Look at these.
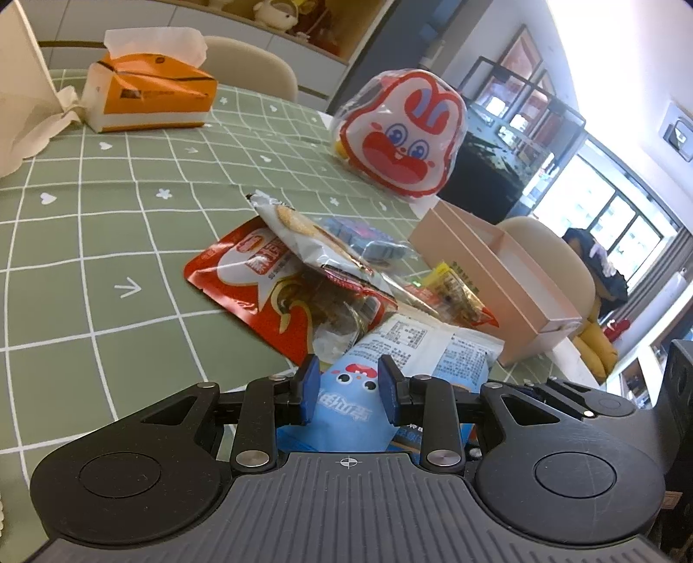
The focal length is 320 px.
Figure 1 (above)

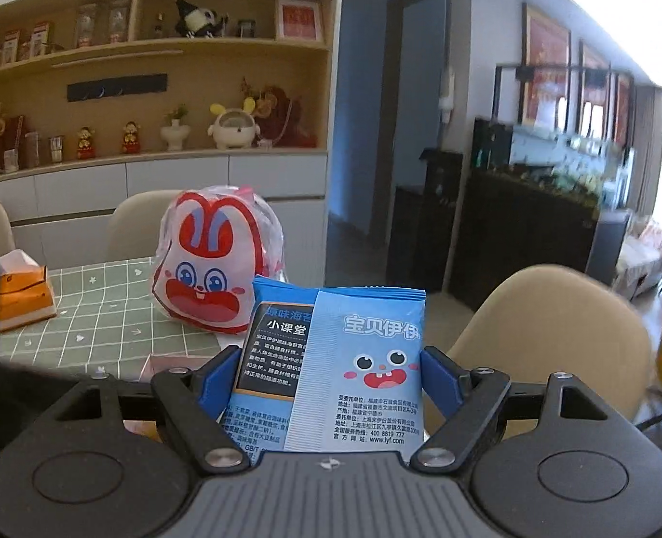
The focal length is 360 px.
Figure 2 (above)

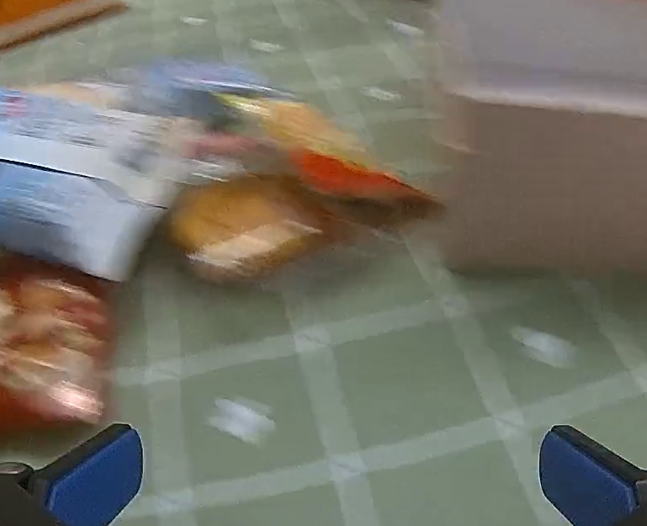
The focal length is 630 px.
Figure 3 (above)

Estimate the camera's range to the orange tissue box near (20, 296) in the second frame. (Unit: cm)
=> The depth is 43.9 centimetres.
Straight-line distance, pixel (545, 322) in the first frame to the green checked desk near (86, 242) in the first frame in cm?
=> My estimate is 36.9 centimetres.
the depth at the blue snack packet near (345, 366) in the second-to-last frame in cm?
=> Estimated at 13.2 centimetres.
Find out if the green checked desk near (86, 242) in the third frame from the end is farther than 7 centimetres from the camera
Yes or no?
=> Yes
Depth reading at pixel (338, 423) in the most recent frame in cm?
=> The depth is 18.2 centimetres.
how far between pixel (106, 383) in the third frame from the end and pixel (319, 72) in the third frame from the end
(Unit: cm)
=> Best guess: 149.9 centimetres.
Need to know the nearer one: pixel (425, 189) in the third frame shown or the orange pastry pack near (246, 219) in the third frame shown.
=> The orange pastry pack near (246, 219) in the third frame shown is nearer.
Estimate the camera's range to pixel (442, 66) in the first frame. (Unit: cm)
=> It's roughly 196.1 centimetres from the lens.
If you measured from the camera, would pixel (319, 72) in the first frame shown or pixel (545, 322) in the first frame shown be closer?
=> Looks like pixel (545, 322) in the first frame shown.
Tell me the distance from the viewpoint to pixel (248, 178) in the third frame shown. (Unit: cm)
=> 24.7 centimetres from the camera.
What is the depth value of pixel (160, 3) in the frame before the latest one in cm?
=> It's about 111.3 centimetres away.
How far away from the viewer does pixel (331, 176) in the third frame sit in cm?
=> It's roughly 23.1 centimetres from the lens.
